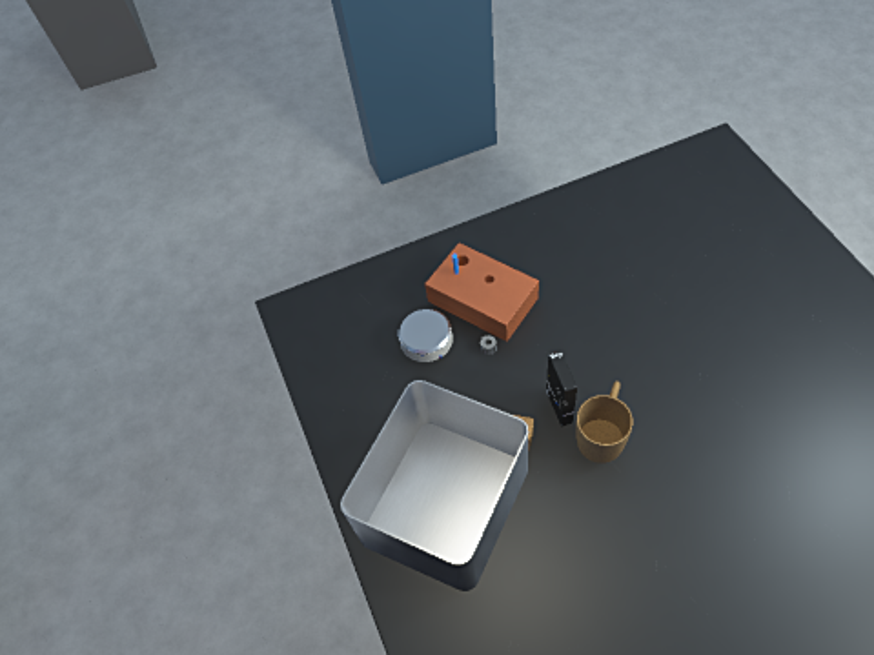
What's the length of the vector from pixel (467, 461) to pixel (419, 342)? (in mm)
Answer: 204mm
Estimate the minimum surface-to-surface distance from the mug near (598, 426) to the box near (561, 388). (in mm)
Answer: 11mm
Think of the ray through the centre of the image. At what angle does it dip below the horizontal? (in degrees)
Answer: 56 deg
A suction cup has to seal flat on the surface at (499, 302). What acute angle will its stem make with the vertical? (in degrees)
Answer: 0 deg
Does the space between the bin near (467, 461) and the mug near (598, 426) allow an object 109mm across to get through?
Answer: no
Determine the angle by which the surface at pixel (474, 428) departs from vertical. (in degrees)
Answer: 0 deg
